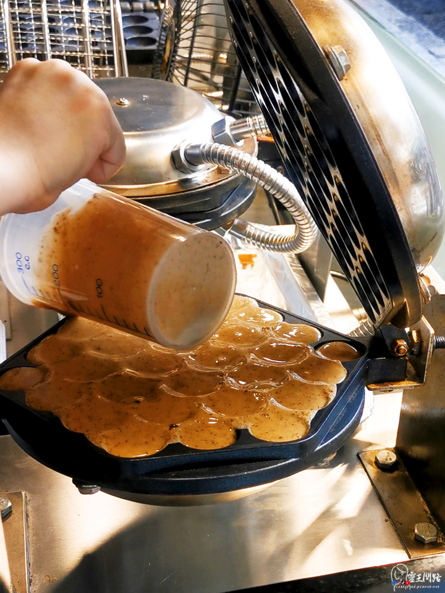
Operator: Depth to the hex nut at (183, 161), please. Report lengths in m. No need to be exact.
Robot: about 0.63 m
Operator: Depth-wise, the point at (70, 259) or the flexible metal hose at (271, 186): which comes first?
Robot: the point at (70, 259)
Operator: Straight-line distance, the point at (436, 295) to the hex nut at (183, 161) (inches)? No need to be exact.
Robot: about 8 in
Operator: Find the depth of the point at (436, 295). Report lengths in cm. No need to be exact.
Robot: about 52 cm
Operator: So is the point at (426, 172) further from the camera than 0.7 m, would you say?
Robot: no
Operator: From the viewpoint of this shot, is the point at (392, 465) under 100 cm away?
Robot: yes
